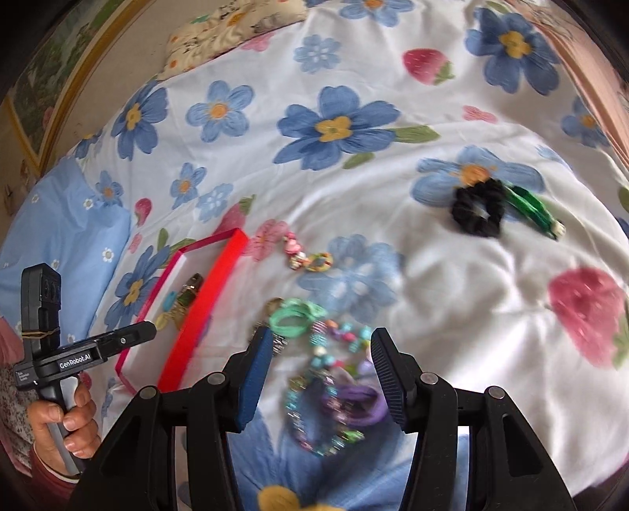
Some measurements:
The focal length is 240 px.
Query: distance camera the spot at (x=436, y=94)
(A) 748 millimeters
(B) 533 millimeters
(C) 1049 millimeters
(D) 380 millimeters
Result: D
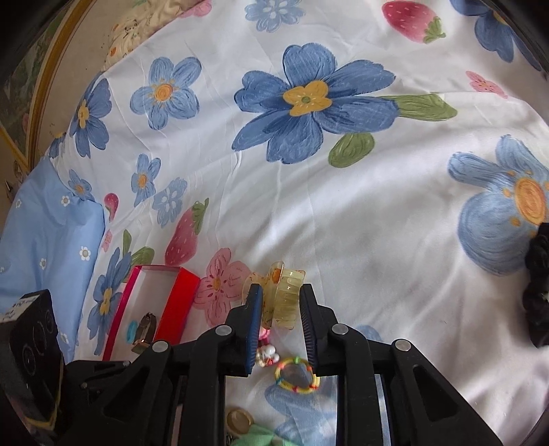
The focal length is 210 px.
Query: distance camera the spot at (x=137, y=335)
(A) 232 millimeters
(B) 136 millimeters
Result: A
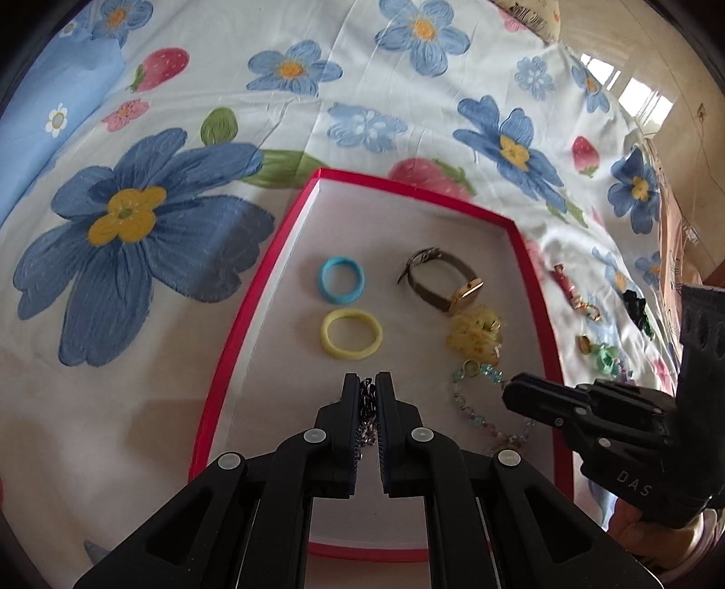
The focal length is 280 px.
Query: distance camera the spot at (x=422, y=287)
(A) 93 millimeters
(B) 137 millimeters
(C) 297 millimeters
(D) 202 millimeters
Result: D
